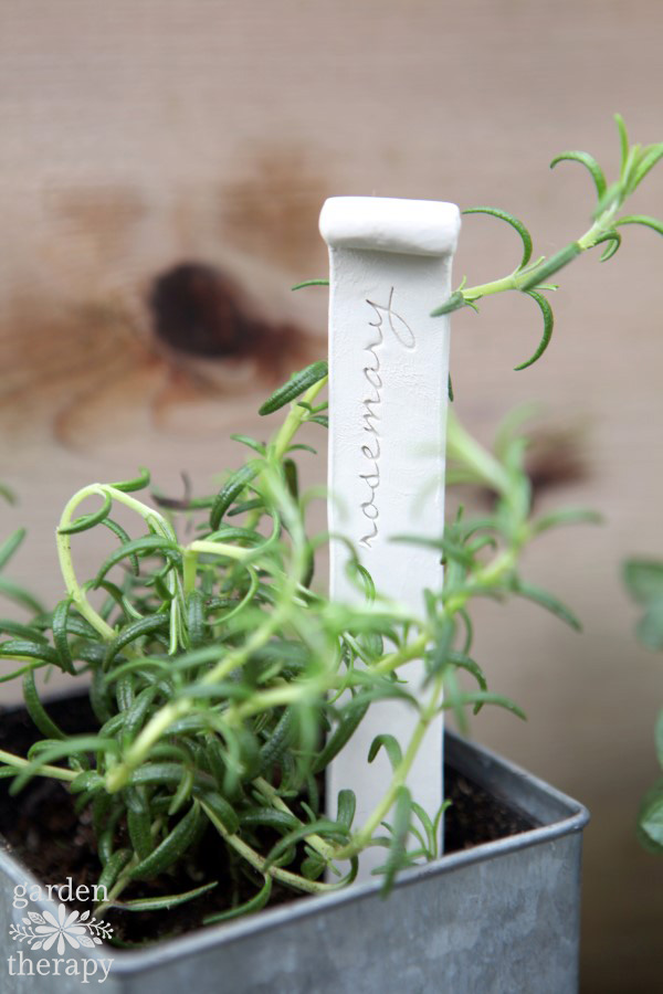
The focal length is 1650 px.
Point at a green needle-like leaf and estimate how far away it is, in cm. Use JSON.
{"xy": [546, 328], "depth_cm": 29.5}
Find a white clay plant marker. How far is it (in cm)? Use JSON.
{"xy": [387, 440], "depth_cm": 28.8}
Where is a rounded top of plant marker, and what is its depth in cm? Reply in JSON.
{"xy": [390, 224], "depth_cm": 27.2}
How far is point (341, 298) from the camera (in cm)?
28.5
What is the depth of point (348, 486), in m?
0.293
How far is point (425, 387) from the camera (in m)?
0.284
